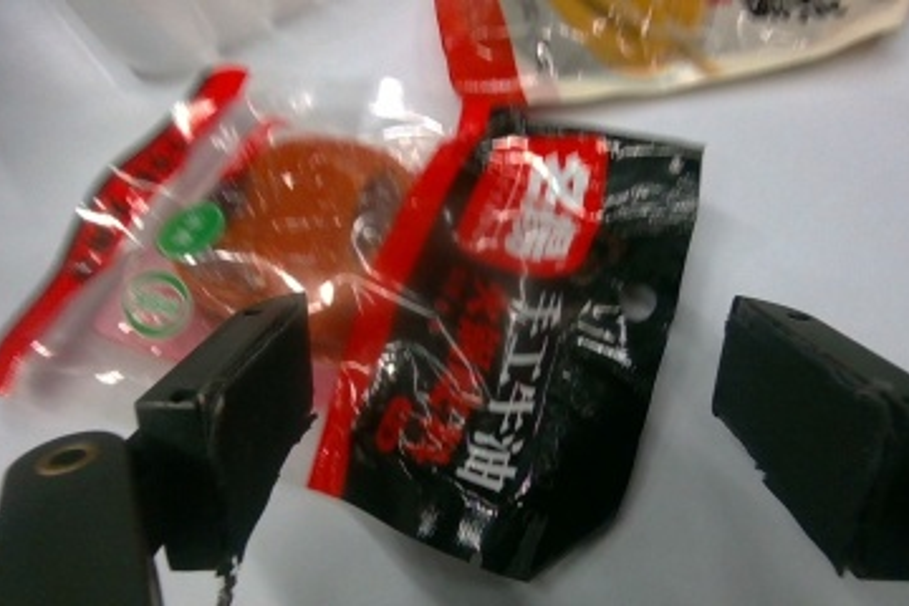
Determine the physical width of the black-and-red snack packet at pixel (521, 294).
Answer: The width across the black-and-red snack packet at pixel (521, 294) works out to 6.4 cm.
